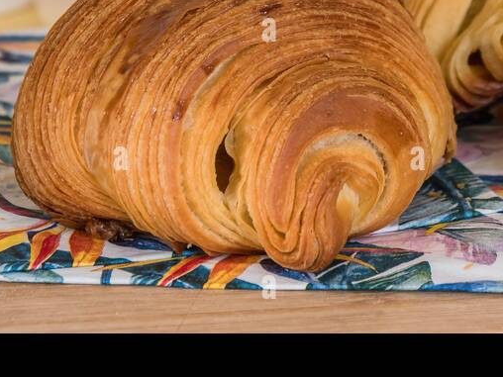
> So how far is pixel (x=48, y=120) from the golden brown pastry at (x=233, y=101)? A rough figure will do.
I get 50 millimeters.
> i need the depth for pixel (x=434, y=105)
A rough figure will do.
Roughly 591 millimeters from the viewpoint.
> So how far away from us is the golden brown pastry at (x=233, y=101) in this picture? A rough figure will do.
The golden brown pastry at (x=233, y=101) sits about 565 millimeters away.
> Could you work out the distance between pixel (x=128, y=103) and pixel (x=208, y=83)? A rough figure will do.
roughly 20 millimeters
> Find the distance between pixel (x=48, y=120) and the camera. A rough figure will do.
It's roughly 581 millimeters from the lens.
